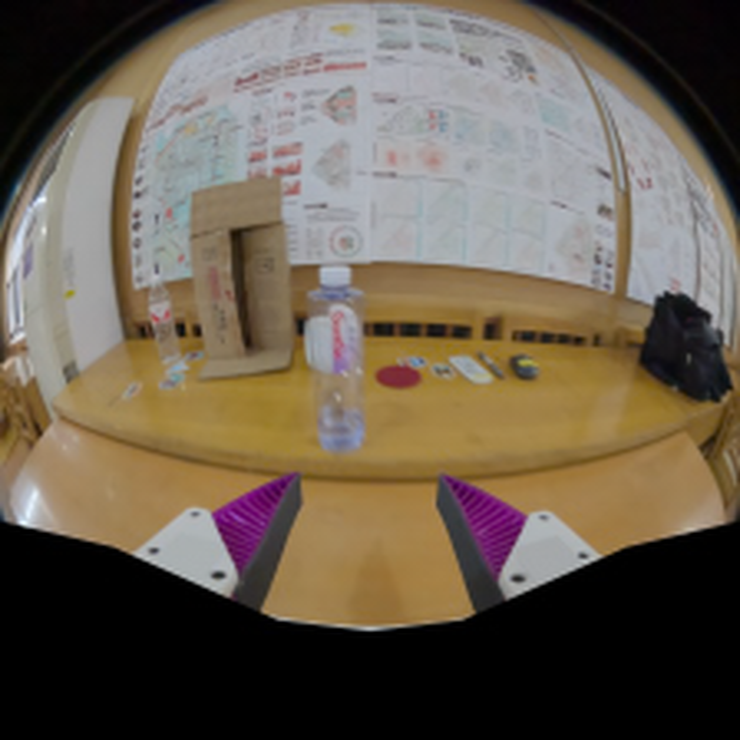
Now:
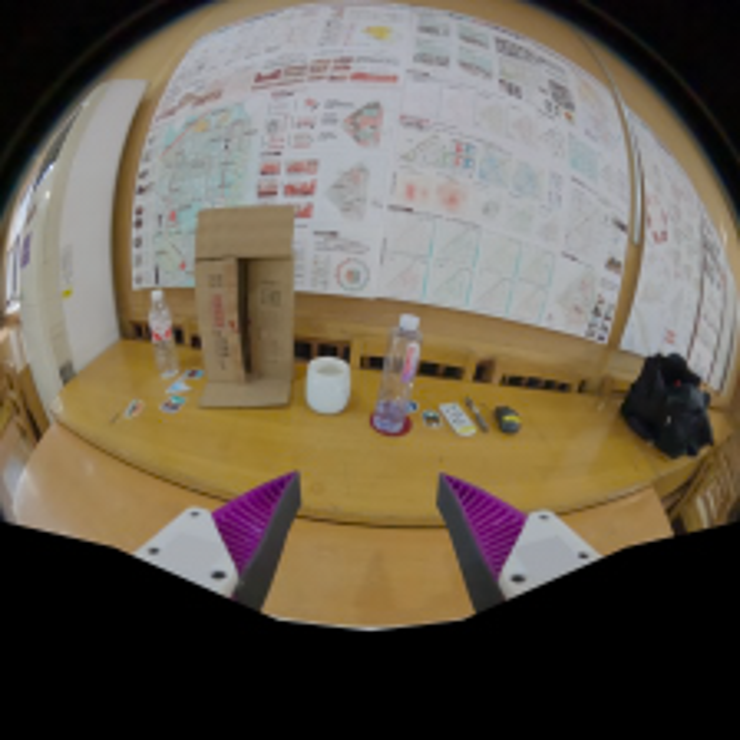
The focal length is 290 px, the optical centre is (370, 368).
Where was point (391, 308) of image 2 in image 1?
[389, 272]
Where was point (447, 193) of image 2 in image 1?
[428, 155]
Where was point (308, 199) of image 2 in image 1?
[296, 178]
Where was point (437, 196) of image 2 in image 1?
[418, 159]
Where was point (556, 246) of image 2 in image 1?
[544, 195]
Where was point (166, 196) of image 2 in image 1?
[162, 196]
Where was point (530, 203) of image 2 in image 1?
[509, 156]
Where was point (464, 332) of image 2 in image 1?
[466, 289]
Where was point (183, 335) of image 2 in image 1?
[185, 327]
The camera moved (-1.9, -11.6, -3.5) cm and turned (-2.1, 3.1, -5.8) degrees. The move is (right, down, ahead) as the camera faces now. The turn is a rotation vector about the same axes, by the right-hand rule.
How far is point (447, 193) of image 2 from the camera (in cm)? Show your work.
Same point in image 1: (428, 155)
Lens distortion: too large to triangulate
Depth ≈ 60.2 cm
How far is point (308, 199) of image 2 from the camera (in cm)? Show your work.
Same point in image 1: (296, 178)
Lens distortion: too large to triangulate
Depth ≈ 61.9 cm
